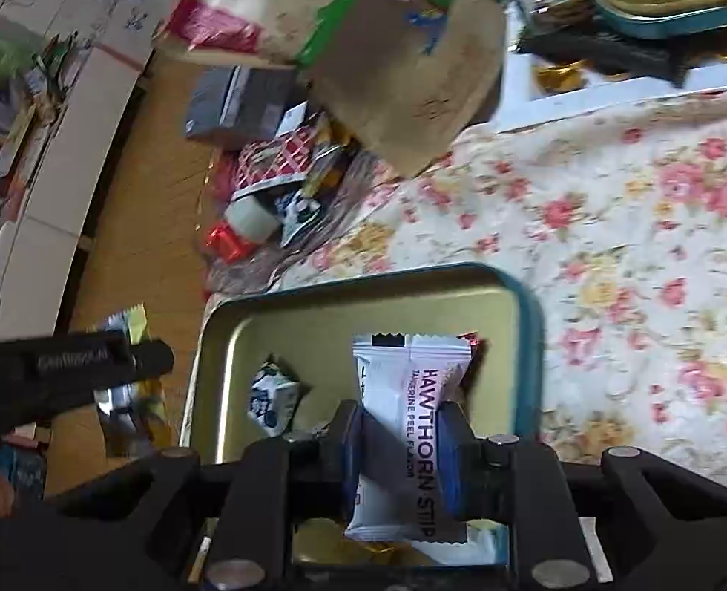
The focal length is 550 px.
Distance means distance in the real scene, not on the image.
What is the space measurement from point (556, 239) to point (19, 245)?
1.810 metres

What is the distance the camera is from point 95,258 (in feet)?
5.765

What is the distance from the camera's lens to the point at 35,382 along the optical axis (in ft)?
0.529

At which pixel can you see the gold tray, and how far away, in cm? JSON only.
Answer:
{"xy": [240, 328], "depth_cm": 49.8}

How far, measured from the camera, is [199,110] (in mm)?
512

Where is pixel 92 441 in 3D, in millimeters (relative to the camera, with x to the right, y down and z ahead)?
(-763, 408, 1384)

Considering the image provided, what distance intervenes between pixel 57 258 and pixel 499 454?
6.427ft

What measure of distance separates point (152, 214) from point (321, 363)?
1.275 m

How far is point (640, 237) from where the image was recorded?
28.6cm

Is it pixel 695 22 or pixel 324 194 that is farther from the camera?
pixel 324 194

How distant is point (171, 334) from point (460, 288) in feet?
3.306

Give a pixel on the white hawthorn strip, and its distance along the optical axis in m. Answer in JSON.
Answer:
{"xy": [407, 432], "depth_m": 0.127}

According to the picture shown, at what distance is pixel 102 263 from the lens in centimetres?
169.5

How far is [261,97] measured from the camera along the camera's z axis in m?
0.472

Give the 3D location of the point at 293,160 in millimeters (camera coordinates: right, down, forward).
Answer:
(-59, -112, 451)

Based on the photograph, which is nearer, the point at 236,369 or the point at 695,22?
the point at 695,22

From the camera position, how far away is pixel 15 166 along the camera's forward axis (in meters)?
1.758

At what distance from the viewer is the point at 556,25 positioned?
1.078 ft

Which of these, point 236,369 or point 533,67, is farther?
point 236,369
